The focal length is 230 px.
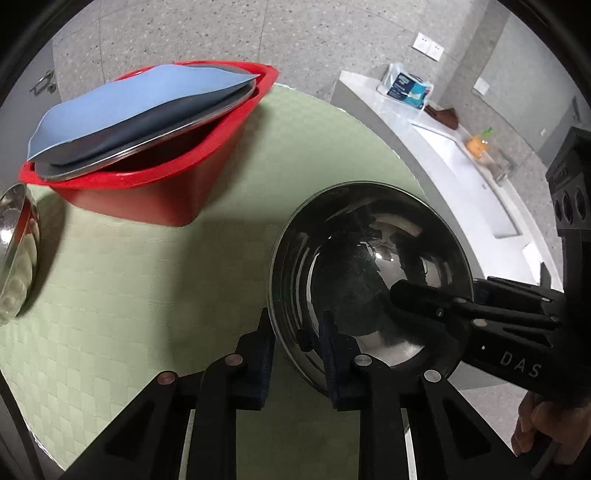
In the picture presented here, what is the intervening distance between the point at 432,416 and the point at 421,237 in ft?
0.488

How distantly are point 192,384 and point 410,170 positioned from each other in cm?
65.9

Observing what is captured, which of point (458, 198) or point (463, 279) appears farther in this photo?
point (458, 198)

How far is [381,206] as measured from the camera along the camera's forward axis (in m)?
0.165

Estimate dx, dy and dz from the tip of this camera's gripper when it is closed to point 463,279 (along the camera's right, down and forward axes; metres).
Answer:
(0.142, -0.014, 0.027)

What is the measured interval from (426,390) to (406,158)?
2.127ft

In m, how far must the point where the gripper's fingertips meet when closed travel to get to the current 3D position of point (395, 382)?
0.073

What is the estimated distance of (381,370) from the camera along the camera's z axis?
0.249 ft

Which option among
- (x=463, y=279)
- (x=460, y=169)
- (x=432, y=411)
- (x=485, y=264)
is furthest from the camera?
(x=460, y=169)

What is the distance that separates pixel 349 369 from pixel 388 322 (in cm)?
11.1

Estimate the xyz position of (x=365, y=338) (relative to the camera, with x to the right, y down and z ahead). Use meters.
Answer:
(0.056, 0.067, 0.172)

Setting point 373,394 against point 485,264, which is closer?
point 373,394

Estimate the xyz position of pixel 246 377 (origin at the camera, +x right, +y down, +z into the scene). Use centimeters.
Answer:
(-1.9, 4.6, 7.6)

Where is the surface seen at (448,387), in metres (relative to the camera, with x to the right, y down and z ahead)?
(0.057, 0.049, 0.060)

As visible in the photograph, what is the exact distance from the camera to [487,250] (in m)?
0.359

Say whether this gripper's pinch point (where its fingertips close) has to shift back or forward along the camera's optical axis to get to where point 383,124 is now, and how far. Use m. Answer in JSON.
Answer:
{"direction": "forward", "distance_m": 0.491}

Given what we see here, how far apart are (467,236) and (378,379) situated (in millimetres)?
476

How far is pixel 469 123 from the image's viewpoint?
0.665 m

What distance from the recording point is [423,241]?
168 mm

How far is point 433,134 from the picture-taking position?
0.587 metres

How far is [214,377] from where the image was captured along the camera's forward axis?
0.070 m

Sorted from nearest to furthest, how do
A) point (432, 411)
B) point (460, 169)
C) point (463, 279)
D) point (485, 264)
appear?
point (432, 411) → point (463, 279) → point (485, 264) → point (460, 169)

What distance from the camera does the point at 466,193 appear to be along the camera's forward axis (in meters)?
0.445

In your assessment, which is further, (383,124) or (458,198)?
(383,124)

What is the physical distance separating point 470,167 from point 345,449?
0.815 meters

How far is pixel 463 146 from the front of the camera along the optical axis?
61.0cm

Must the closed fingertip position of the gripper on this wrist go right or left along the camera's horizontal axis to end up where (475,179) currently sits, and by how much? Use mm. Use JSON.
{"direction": "right", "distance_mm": 566}
